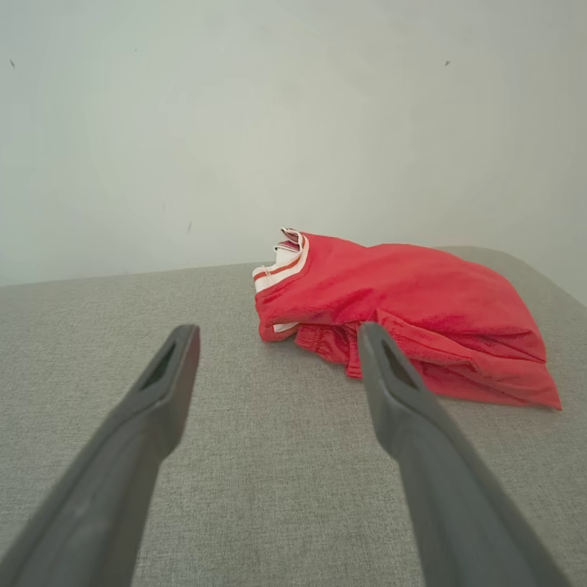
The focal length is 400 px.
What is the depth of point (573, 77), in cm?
52.6
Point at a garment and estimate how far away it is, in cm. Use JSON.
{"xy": [415, 314], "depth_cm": 26.9}
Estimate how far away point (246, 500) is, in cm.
21.6
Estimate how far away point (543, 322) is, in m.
0.36
